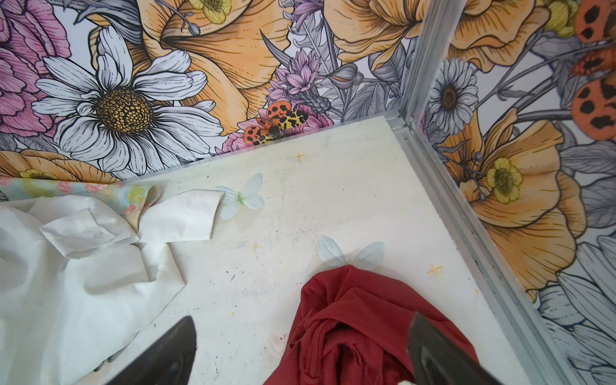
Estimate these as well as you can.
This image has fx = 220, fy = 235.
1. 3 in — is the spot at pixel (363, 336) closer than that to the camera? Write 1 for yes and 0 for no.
0
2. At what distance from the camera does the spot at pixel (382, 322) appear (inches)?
Approx. 9.2 in
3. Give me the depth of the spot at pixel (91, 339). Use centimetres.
Approx. 29.3 cm
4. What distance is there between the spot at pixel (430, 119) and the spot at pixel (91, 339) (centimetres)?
Approx. 68.0 cm
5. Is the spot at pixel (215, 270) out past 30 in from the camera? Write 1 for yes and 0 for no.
0
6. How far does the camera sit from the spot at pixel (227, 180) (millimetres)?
Approx. 452 mm
